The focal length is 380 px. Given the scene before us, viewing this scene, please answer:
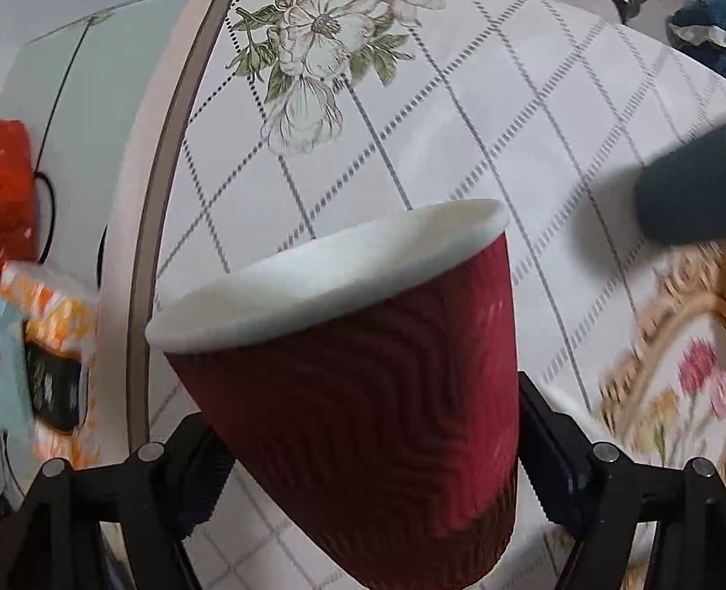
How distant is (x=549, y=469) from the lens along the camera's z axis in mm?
75

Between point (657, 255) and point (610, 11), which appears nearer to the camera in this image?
point (657, 255)

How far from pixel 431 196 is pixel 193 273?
0.16m

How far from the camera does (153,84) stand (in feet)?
0.74

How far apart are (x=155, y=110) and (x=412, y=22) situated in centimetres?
20.0

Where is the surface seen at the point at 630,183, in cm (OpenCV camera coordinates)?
(18.8, -7.6, 20.5)

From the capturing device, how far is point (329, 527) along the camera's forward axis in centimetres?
7.4

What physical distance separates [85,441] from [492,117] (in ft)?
1.19

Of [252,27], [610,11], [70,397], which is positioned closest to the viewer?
[70,397]

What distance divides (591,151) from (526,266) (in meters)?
0.10

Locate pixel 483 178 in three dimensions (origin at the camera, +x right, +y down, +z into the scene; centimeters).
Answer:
(7.4, -7.1, 21.3)

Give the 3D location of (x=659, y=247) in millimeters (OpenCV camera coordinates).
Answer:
(212, -30, 206)

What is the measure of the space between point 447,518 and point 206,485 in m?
0.06

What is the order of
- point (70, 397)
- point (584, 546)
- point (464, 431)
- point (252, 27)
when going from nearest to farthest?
point (584, 546) → point (464, 431) → point (70, 397) → point (252, 27)

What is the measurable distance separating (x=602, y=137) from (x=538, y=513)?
271 mm

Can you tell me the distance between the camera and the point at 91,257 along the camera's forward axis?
23.5 cm

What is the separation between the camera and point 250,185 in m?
0.22

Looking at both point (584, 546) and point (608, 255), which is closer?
point (584, 546)

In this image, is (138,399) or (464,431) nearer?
(464,431)

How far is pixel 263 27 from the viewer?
22.0 cm

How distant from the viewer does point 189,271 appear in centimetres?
22.6

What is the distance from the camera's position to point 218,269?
22.5 centimetres

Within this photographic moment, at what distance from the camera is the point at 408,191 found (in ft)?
0.71
